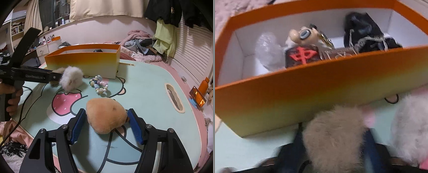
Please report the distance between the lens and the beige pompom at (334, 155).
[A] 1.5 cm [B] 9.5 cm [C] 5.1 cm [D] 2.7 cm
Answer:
[B] 9.5 cm
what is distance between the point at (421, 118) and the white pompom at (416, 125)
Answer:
0.7 cm
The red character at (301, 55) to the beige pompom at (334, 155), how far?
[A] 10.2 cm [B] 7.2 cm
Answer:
[A] 10.2 cm
